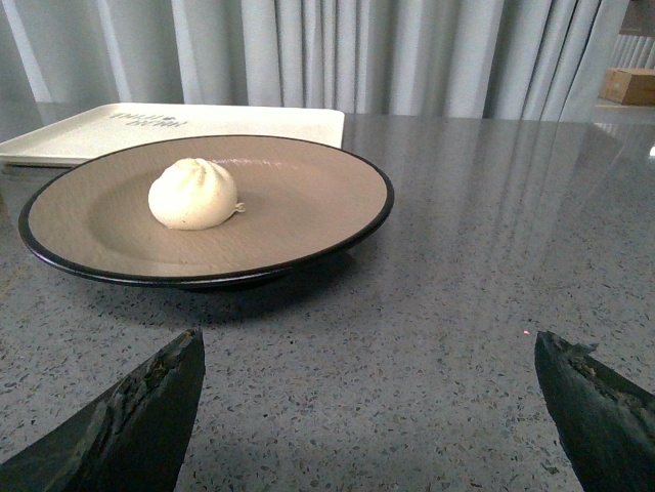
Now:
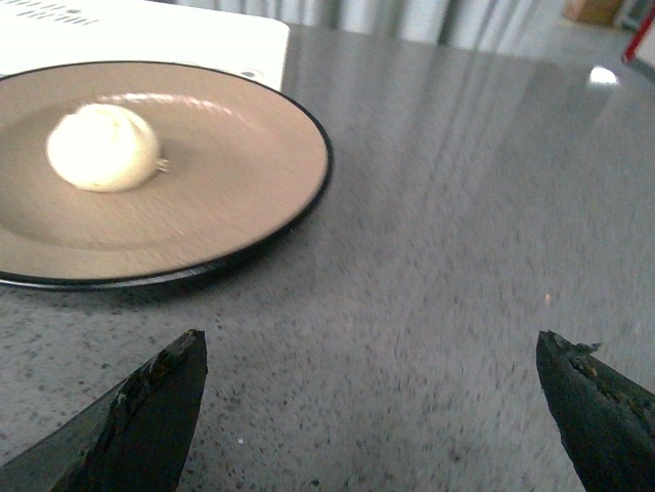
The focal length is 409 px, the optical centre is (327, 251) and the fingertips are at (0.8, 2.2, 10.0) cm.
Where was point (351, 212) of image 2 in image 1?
[413, 248]
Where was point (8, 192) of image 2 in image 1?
[114, 231]
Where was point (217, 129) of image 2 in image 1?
[286, 182]
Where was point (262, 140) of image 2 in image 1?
[326, 187]
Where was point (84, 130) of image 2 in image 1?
[177, 175]
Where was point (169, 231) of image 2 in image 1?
[244, 255]
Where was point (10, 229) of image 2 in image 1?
[116, 250]
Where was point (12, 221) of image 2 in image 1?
[117, 247]
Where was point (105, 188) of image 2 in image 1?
[191, 225]
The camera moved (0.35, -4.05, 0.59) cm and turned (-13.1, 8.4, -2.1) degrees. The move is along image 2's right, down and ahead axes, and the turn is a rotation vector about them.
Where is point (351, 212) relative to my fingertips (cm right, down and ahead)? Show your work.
Same point in image 1: (413, 248)
Lens distortion: small
Without the rotation = (413, 248) rotated by (13.1, -8.4, 2.1) degrees = (355, 156)
Parallax in y = 156 - 212 = -56 px
Pixels from centre = 156 - 251 = -95 px
Depth = (focal length · move down - pixels from centre · move ahead) / parallax = (409 · (-4.05) - (-95) · 0.59) / (-56) = (-1656.45 - (-56.05)) / (-56) = -1600.4 / (-56) = 28.6 cm
Right of the camera = (x - centre x) · depth / focal length = (351 - 327) · 28.6 / 409 = 1.7 cm
Down from the camera = (y - centre y) · depth / focal length = (212 - 251) · 28.6 / 409 = -2.7 cm
Offset = (right, down, depth) - fingertips = (1.7, -2.7, 28.6) - (0.8, 2.2, 10.0) = (0.9, -4.9, 18.6) cm
Between the fingers? no
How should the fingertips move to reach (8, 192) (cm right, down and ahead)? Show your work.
Same point in image 1: (114, 231)
Lens distortion: small
Without the rotation = (114, 231) rotated by (13.1, -8.4, 2.1) degrees = (22, 117)
Parallax in y = 117 - 192 = -75 px
Pixels from centre = 117 - 251 = -134 px
Depth = (focal length · move down - pixels from centre · move ahead) / parallax = (409 · (-4.05) - (-134) · 0.59) / (-75) = (-1656.45 - (-79.06)) / (-75) = -1577.39 / (-75) = 21.0 cm
Right of the camera ≈ -16.6 cm
Down from the camera ≈ -3.1 cm
Offset = (right, down, depth) - fingertips = (-16.6, -3.1, 21.0) - (0.8, 2.2, 10.0) = (-17.4, -5.3, 11.0) cm
Between the fingers? no
